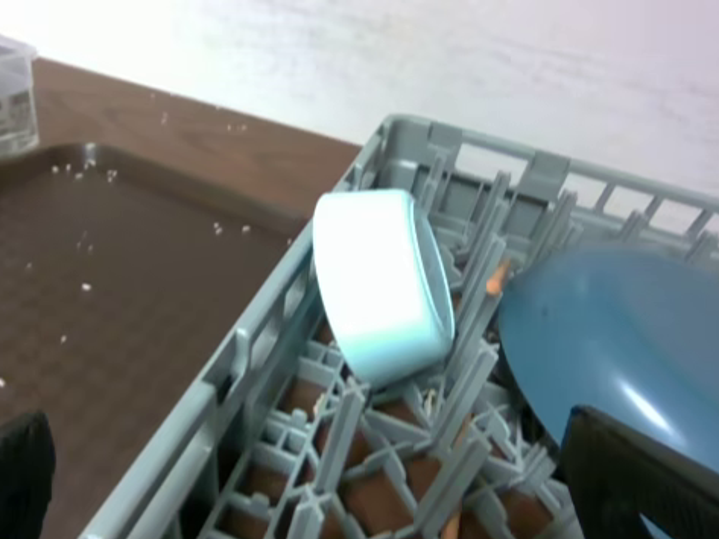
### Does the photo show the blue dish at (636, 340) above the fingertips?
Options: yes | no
yes

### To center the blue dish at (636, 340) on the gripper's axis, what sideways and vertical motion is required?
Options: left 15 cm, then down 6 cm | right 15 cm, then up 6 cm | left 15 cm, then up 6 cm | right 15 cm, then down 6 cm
right 15 cm, then down 6 cm

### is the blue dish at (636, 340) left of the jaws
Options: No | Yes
No

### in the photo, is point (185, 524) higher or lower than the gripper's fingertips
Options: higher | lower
lower

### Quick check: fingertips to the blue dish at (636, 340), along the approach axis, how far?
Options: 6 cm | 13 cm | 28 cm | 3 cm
13 cm

